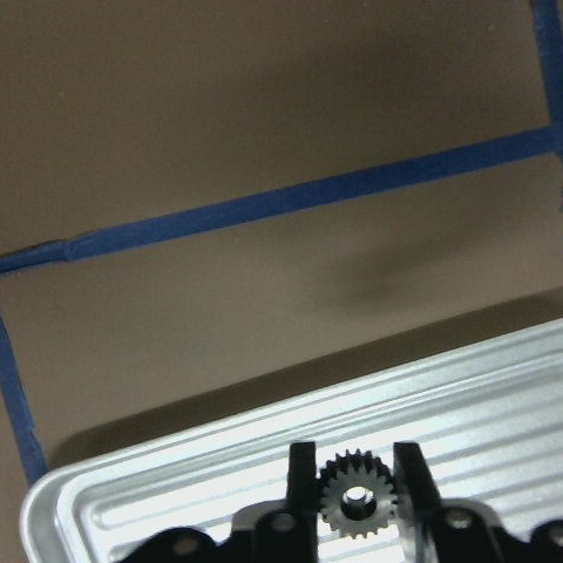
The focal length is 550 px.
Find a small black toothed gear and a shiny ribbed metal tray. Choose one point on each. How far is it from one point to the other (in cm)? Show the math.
Small black toothed gear: at (360, 515), depth ≈ 13.6 cm
Shiny ribbed metal tray: at (542, 422), depth ≈ 21.5 cm
Offset in the image plane ≈ 7.8 cm
Depth offset = 21.5 − 13.6 = 7.9 cm
Total distance = √(offset in the image plane² + depth offset²) = √(7.8² + 7.9²) = 11.1 cm
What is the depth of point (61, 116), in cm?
21.8
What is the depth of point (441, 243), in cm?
21.3
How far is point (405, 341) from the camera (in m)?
0.218
